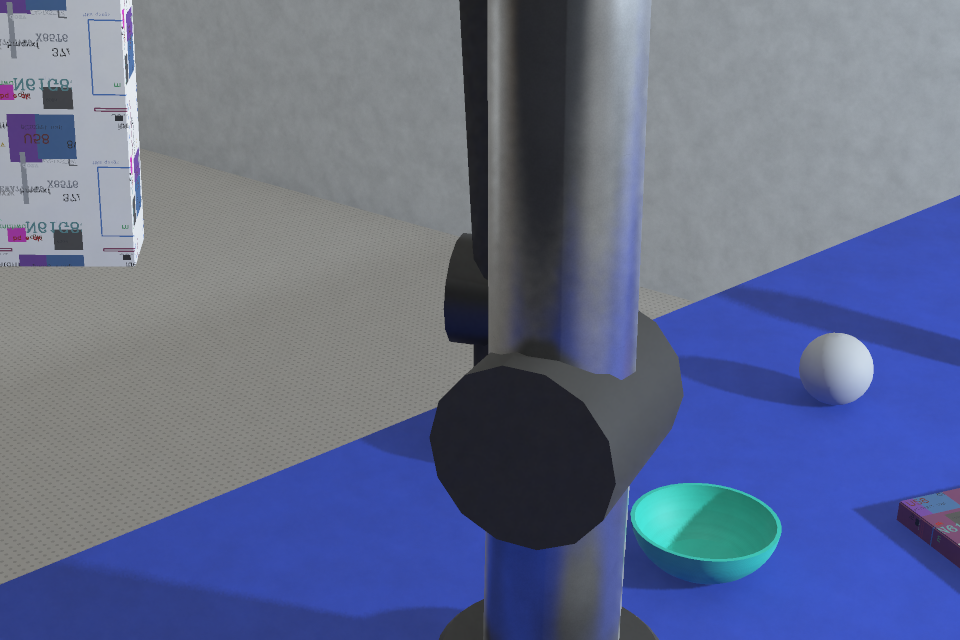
| depth of the bowl seen at column 705, row 531 (cm) | 101.3 |
| extra camera distance the ball seen at column 836, row 368 compared to point column 653, row 521 (cm) | 18.7 |
| point column 630, row 296 depth estimate (cm) | 72.0 |
| larger camera distance point column 918, row 41 or point column 772, row 441 | point column 918, row 41 |
| measured depth of point column 461, row 351 (cm) | 343.8 |
